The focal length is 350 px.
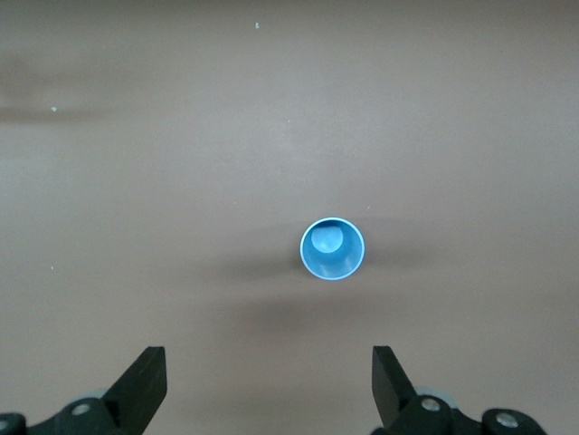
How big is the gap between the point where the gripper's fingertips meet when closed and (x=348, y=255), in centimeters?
33.5

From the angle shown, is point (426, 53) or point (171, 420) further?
point (171, 420)

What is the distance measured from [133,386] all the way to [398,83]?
50.5 centimetres

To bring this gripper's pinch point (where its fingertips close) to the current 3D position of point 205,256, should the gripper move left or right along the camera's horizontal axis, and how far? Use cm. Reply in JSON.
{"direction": "left", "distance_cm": 12.3}

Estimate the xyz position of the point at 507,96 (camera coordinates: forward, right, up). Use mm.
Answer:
(501, 310, 180)

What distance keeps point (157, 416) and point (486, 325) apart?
1.787 ft

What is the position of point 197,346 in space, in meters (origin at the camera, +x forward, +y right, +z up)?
(0.556, -0.151, -0.199)

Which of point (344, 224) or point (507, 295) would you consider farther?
point (507, 295)

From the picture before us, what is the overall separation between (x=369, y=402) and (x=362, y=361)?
0.071 m

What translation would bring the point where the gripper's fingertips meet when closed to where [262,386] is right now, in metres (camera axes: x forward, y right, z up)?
(0.396, -0.037, -0.202)

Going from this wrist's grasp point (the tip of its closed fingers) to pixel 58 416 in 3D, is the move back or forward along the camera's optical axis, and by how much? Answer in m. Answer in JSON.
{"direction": "back", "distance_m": 0.062}

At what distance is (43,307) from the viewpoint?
55.6cm

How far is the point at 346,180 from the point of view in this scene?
521 millimetres

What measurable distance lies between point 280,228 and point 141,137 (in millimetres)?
248

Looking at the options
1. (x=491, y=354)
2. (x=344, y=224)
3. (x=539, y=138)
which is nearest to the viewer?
(x=344, y=224)

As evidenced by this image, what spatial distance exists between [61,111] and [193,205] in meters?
0.240

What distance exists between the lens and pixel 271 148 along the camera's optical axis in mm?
519

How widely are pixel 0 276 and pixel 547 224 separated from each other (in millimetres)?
850

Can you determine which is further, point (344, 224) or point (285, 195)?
point (285, 195)

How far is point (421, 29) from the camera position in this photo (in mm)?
495

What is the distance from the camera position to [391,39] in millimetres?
497

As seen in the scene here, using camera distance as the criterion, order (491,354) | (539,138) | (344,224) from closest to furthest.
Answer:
1. (344,224)
2. (539,138)
3. (491,354)

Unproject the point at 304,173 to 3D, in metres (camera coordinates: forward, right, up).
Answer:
(0.522, 0.018, 0.071)

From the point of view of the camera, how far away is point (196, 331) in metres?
0.553

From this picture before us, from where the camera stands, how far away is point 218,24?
50.2 cm

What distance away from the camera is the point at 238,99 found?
20.17 inches

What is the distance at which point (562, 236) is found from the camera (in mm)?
520
